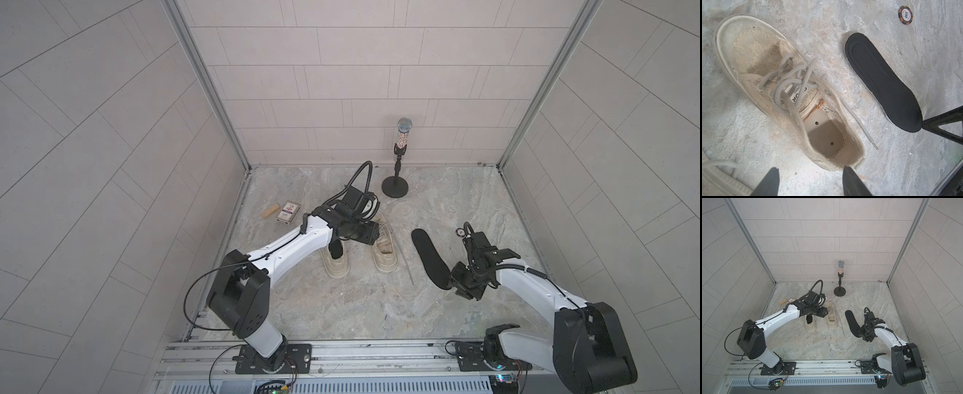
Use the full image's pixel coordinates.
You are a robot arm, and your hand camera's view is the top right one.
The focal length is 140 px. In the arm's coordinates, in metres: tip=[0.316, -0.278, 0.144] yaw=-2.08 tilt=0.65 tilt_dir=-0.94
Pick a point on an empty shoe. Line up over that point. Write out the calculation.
Empty shoe: pixel (787, 92)
Going straight down, the gripper lands at: (787, 137)
Gap right in the image ≈ -0.011 m
Gap up in the image ≈ 0.058 m
Image right, in the arm's axes = (cos(yaw), sin(yaw)) = (cos(-2.08), sin(-2.08)) = (-0.487, -0.873)
Image up, in the arm's axes = (-sin(yaw), cos(yaw)) = (0.873, -0.487)
Move = gap right × image right + gap up × image up = -0.011 × (-0.487, -0.873) + 0.058 × (0.873, -0.487) = (0.056, -0.019) m
Goal = tip + move = (0.316, -0.278) + (0.056, -0.019) = (0.372, -0.297) m
Distance to move = √(0.056² + (-0.019)²) = 0.059 m
Lined up to begin with (within 0.02 m)? 0.059 ≥ 0.02, so no
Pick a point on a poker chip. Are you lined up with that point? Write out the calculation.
Poker chip: pixel (905, 17)
Going straight down, the gripper lands at: (787, 137)
Gap right in the image ≈ 0.259 m
Gap up in the image ≈ 0.230 m
Image right, in the arm's axes = (cos(yaw), sin(yaw)) = (cos(-2.08), sin(-2.08)) = (-0.487, -0.873)
Image up, in the arm's axes = (-sin(yaw), cos(yaw)) = (0.873, -0.487)
Move = gap right × image right + gap up × image up = 0.259 × (-0.487, -0.873) + 0.230 × (0.873, -0.487) = (0.075, -0.338) m
Goal = tip + move = (0.316, -0.278) + (0.075, -0.338) = (0.391, -0.616) m
Distance to move = √(0.075² + (-0.338)²) = 0.346 m
Lined up (within 0.02 m)? 0.346 ≥ 0.02, so no
